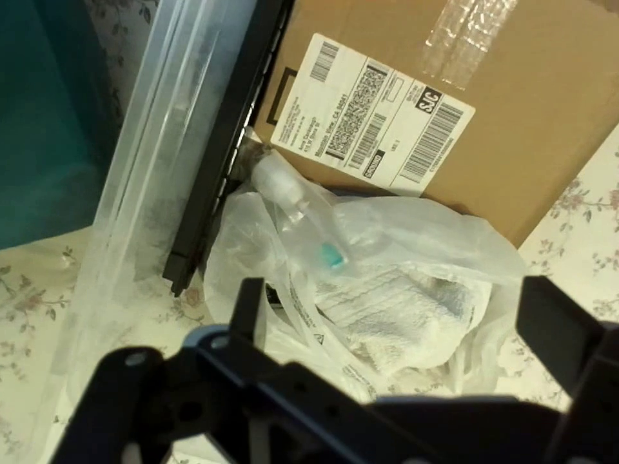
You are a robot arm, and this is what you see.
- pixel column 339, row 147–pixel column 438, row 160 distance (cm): 9.3
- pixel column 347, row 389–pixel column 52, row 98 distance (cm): 32.8
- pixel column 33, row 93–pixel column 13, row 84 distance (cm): 1.3
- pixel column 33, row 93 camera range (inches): 14.3
